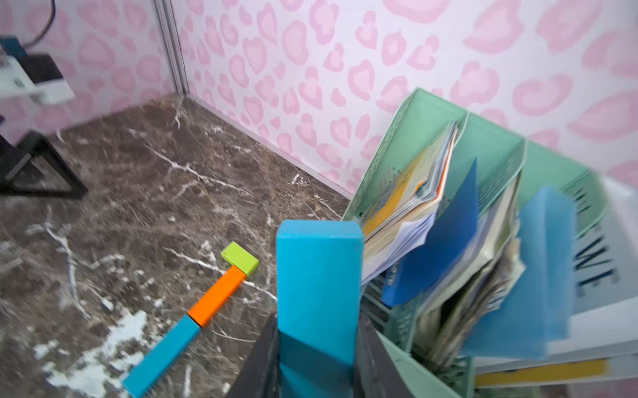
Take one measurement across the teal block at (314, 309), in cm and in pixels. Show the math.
True span ~ 2.9 cm
Endpoints: (277, 309), (358, 309)
Apparent span = 358 - 277 = 81 px
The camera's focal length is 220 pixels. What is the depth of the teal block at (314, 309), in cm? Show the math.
Distance from the camera = focal length * true span / apparent span = 220 * 2.9 / 81 = 7.9 cm
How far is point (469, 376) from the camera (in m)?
0.281
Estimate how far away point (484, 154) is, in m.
0.332
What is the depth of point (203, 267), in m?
0.387
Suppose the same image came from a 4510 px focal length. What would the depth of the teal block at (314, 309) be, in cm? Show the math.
Distance from the camera = focal length * true span / apparent span = 4510 * 2.9 / 81 = 161.5 cm
